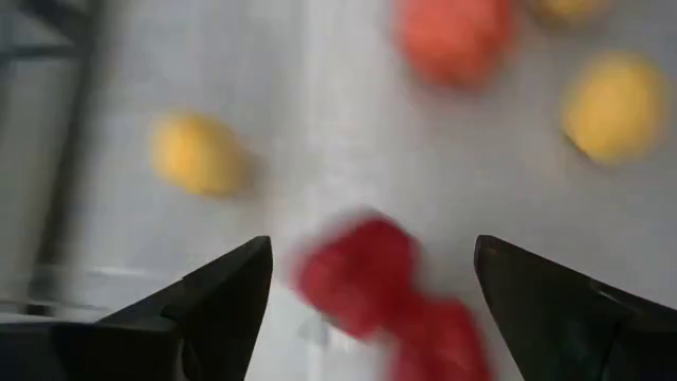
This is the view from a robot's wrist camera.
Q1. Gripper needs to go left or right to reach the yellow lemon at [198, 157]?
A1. left

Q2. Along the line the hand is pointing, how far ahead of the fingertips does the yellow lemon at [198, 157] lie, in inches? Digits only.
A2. 5.2

